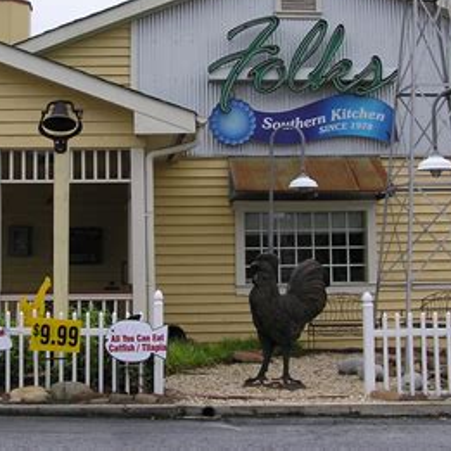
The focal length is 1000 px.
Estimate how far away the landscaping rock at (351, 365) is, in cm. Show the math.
Edge pixels: (337, 366), (363, 366)
Physical size: about 32.3 cm
Size in pixels = 363 - 337 = 26 px
Depth = focal length * physical size / size in pixels = 1000 * 32.3 / 26 = 1242.3 cm
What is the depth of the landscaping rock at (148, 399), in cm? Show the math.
Edge pixels: (134, 398), (159, 399)
Physical size: about 25.6 cm
Size in pixels = sqrt((159 - 134)^2 + (399 - 398)^2) = 25 px
Depth = focal length * physical size / size in pixels = 1000 * 25.6 / 25 = 1024.0 cm
